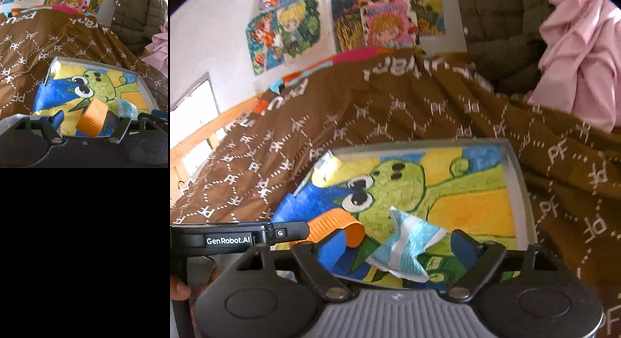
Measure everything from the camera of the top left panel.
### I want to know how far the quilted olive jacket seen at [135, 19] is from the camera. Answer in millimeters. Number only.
486

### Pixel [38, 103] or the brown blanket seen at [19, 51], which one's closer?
pixel [38, 103]

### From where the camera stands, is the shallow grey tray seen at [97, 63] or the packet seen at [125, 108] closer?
packet

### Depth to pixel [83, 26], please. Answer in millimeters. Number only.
411

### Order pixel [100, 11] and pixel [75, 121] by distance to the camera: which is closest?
pixel [75, 121]

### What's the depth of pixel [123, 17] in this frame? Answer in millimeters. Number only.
536

